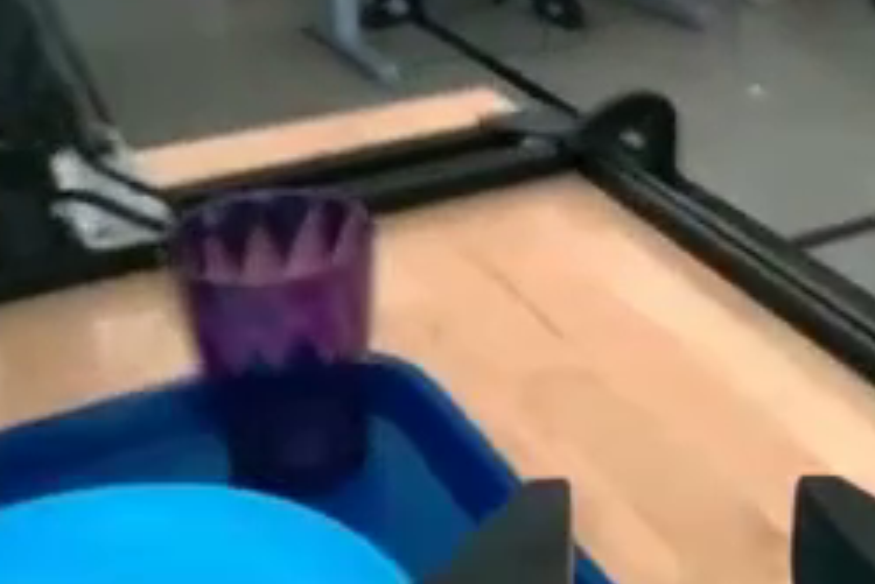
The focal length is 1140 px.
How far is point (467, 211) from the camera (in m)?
0.743
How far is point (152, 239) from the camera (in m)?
0.673
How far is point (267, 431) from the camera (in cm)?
47.5
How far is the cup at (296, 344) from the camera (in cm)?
45.5
